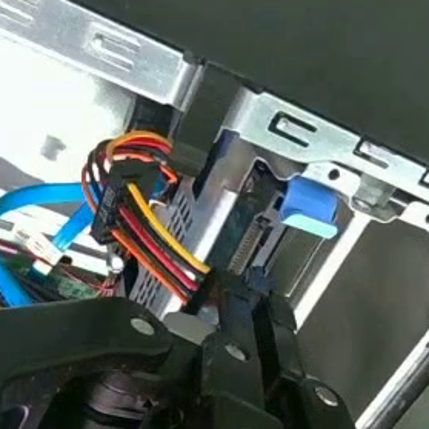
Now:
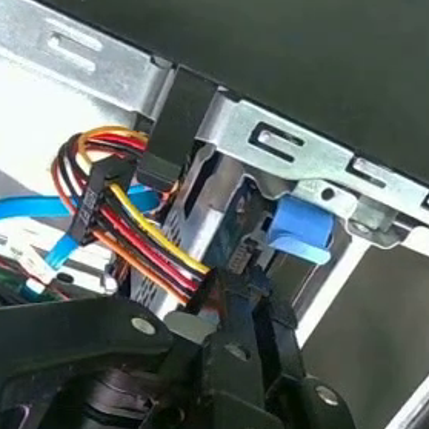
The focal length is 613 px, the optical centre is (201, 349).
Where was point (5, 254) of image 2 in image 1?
[10, 238]
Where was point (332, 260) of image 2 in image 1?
[338, 234]
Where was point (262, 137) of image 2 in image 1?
[280, 125]
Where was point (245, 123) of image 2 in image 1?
[265, 113]
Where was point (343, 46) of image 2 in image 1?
[353, 43]
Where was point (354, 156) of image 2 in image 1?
[360, 140]
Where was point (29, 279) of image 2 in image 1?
[36, 260]
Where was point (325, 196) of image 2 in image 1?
[331, 176]
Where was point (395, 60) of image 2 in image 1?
[398, 55]
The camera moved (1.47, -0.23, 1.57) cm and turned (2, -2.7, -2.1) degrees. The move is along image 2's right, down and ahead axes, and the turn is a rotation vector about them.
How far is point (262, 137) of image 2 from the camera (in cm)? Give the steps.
Same point in image 1: (280, 125)
Lens distortion: small
With the camera's turn undone = (280, 125) rotated by (-2, 2.7, 2.1) degrees = (316, 151)
Disparity in x = 316 - 262 = 54 px
Pixels from centre = 316 - 201 = 115 px
Depth = (focal length * move right - pixels from centre * move ahead) / disparity = (613 * 1.47 - 115 * 1.57) / 54 = (901.11 - 180.55) / 54 = 720.56 / 54 = 13.3 cm
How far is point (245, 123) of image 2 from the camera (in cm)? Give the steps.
Same point in image 1: (265, 113)
Lens distortion: small
With the camera's turn undone = (265, 113) rotated by (-2, 2.7, 2.1) degrees = (302, 139)
Disparity in x = 302 - 245 = 57 px
Pixels from centre = 302 - 201 = 101 px
Depth = (focal length * move right - pixels from centre * move ahead) / disparity = (613 * 1.47 - 101 * 1.57) / 57 = (901.11 - 158.57) / 57 = 742.54 / 57 = 13.0 cm
